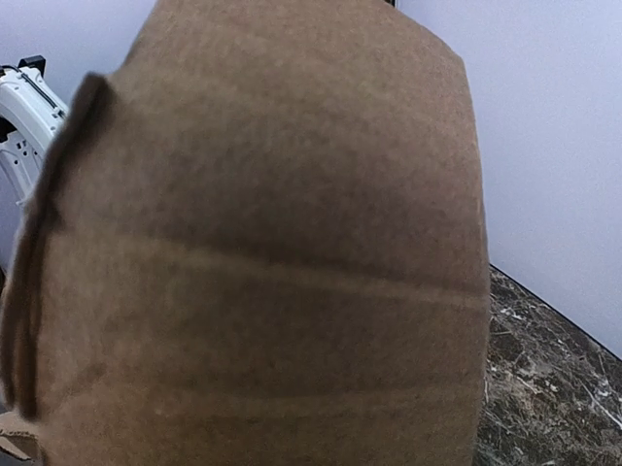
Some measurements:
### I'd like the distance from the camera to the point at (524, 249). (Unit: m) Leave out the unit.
0.578

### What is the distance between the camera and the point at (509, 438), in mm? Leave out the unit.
314

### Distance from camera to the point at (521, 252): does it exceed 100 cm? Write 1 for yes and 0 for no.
0

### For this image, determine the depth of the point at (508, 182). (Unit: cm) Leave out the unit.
58.1

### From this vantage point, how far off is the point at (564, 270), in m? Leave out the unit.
0.500

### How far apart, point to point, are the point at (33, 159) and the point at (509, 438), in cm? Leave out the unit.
73.0

